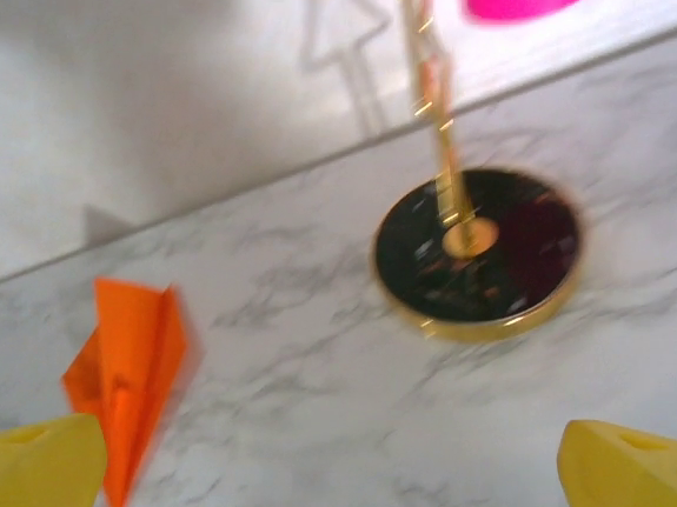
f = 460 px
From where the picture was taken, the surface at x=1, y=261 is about 569 millimeters away.
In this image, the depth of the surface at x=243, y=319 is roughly 403 millimeters.
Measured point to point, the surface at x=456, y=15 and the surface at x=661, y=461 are 428 millimeters apart.
